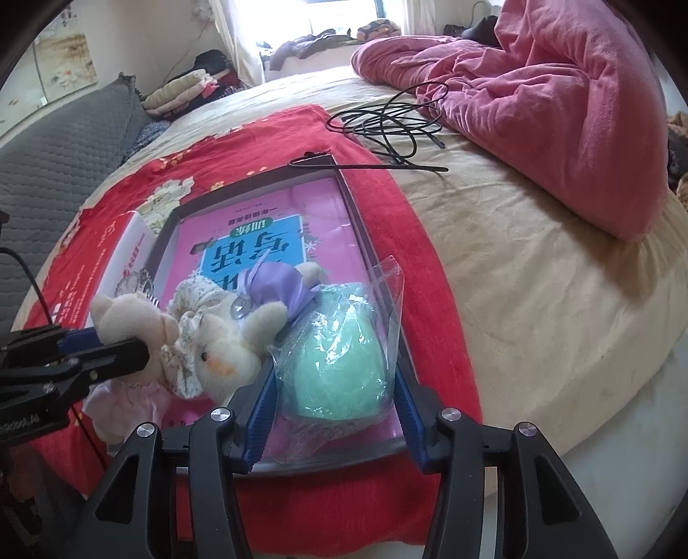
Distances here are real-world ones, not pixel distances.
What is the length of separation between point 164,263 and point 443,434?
31.4 centimetres

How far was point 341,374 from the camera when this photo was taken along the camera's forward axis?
0.100m

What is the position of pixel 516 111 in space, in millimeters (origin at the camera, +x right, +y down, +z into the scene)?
(211, -217, 203)

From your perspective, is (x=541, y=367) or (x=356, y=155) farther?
(x=356, y=155)

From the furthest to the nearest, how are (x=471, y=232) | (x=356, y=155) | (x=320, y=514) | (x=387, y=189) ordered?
1. (x=356, y=155)
2. (x=387, y=189)
3. (x=471, y=232)
4. (x=320, y=514)

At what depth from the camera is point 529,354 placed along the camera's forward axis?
0.495 ft

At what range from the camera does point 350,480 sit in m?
0.125

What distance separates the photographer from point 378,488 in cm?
12.1

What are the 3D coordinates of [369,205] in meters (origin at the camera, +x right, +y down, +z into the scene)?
(0.029, -0.083, 0.239)

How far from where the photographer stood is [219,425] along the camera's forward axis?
0.069 meters

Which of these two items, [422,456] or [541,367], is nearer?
[422,456]

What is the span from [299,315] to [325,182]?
8.69 inches

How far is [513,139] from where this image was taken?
0.233 metres

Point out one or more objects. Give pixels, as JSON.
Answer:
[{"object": "clear bag", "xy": [340, 366]}]

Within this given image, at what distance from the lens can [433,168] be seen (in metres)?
0.290

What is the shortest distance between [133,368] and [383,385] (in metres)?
0.133

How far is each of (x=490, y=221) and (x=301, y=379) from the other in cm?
23.6

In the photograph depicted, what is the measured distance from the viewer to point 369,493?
0.120 metres
